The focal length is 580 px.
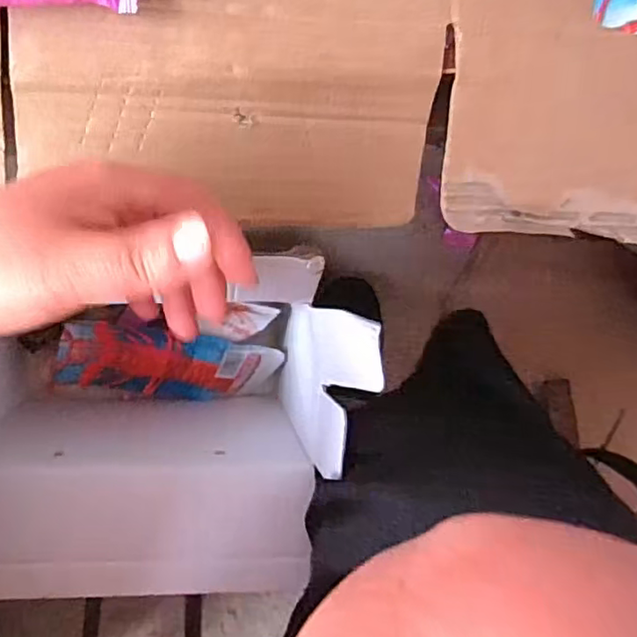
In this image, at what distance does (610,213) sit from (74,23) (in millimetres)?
313

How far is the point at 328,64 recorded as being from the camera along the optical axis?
0.954 ft

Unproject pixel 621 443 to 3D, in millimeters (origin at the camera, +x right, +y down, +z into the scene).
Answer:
(404, 161, 914)

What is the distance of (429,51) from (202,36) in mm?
119

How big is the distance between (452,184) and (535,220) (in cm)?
5.2

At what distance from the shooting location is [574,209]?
13.97 inches

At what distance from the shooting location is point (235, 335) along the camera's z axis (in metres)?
0.541

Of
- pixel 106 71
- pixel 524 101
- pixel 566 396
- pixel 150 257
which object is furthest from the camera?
pixel 566 396

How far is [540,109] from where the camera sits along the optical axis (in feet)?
1.080

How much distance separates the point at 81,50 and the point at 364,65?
0.144m

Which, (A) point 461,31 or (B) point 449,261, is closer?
(A) point 461,31

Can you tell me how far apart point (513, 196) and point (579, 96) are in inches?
2.50

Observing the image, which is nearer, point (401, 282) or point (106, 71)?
point (106, 71)

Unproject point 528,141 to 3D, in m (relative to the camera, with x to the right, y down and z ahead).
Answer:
(0.113, -0.100, 0.335)

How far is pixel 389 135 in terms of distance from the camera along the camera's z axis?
321 millimetres

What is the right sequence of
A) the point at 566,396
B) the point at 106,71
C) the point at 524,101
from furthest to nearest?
the point at 566,396, the point at 524,101, the point at 106,71

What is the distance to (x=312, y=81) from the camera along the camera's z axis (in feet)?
0.961

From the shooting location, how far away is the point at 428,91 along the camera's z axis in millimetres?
312

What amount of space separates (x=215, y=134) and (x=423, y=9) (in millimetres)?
125

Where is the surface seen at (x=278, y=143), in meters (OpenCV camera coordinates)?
(-0.022, -0.095, 0.306)

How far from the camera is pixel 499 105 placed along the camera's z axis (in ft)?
1.059

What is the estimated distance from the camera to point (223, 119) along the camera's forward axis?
0.292 metres

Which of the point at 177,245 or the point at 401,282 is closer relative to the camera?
the point at 177,245
